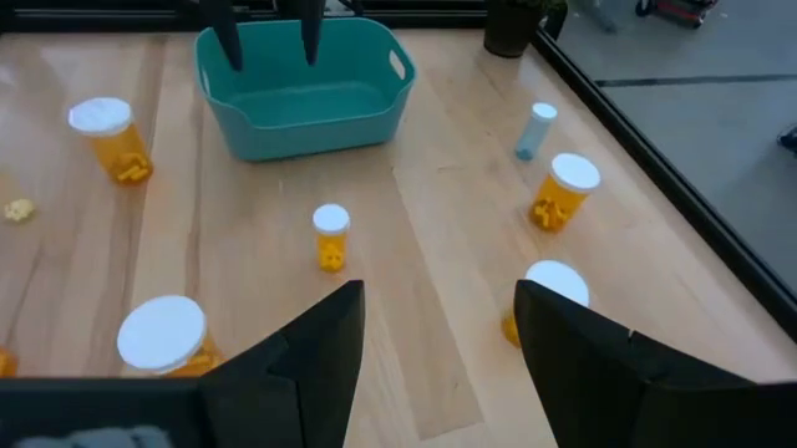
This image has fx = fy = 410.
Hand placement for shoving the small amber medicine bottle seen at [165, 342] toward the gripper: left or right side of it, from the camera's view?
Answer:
left
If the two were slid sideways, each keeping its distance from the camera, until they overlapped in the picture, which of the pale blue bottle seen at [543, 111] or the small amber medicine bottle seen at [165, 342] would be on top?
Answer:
the small amber medicine bottle
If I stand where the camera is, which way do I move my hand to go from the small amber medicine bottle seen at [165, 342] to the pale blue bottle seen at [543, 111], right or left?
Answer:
right
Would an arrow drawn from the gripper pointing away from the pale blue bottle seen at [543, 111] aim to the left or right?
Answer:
left
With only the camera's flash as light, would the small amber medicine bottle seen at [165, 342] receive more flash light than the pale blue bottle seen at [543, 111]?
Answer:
yes
